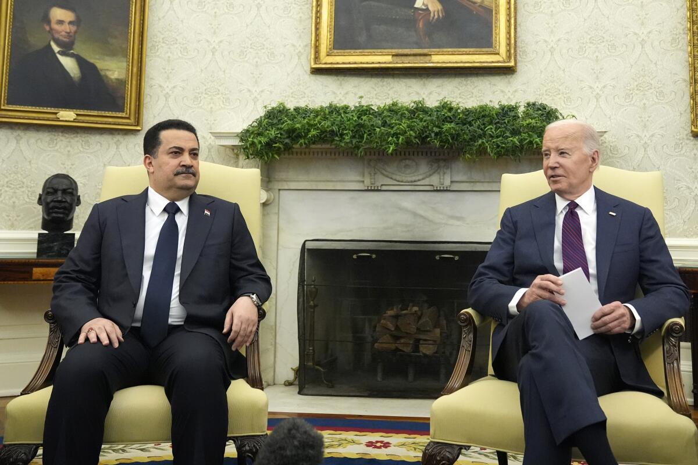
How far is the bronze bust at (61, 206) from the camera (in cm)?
416.4
